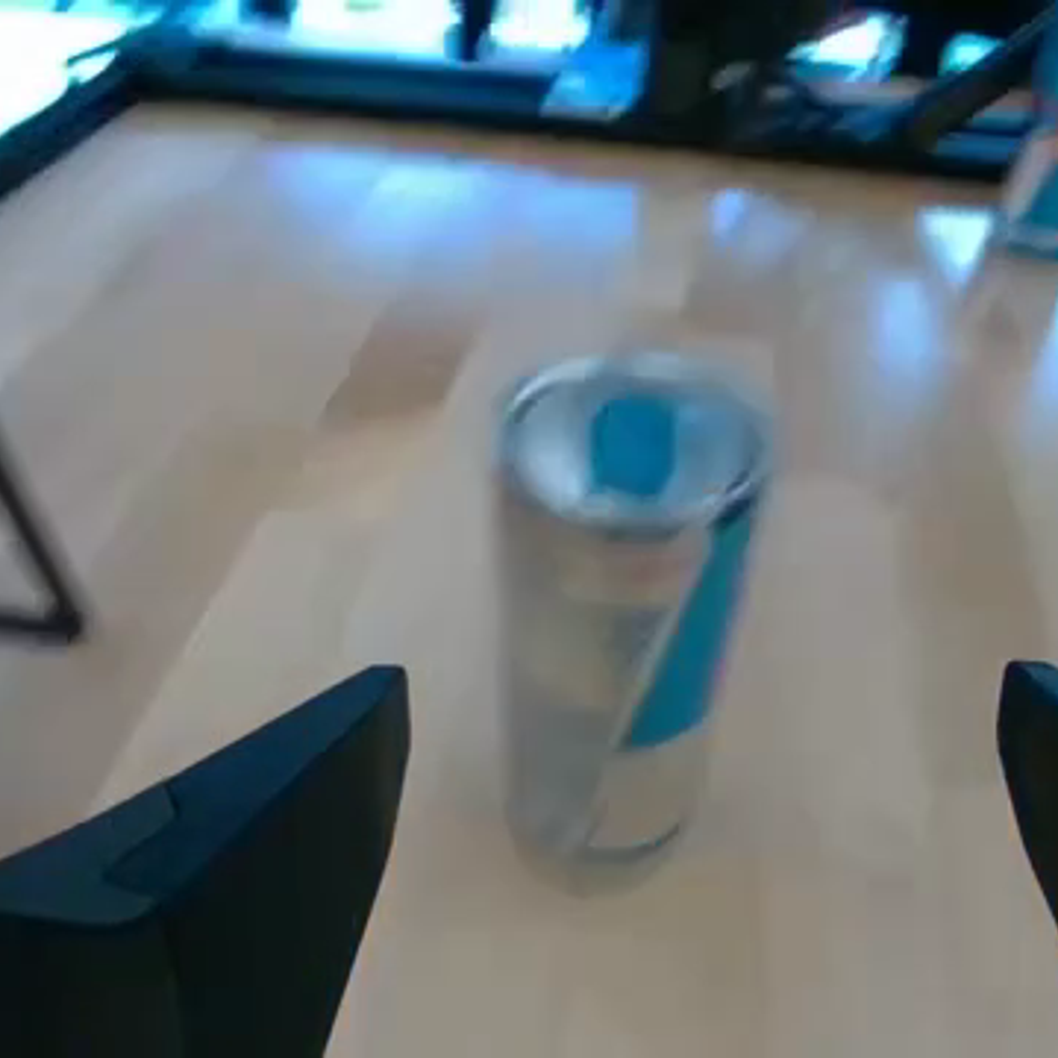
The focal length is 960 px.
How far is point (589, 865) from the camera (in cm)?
25.7
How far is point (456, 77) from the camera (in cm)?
63.1
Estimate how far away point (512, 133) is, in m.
0.609
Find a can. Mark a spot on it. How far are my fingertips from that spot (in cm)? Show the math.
Where the fingertips would meet: at (682, 706), depth ≈ 11.0 cm
Can: at (633, 430), depth ≈ 18.2 cm
Forward = object depth − fingertip depth = 18.2 − 11.0 = 7.2 cm
Right of the fingertips ≈ -0.3 cm
Down from the fingertips ≈ -4.0 cm
Distance = √(forward² + right² + down²) = √(7.2² + (-0.3)² + (-4.0)²) = 8.2 cm
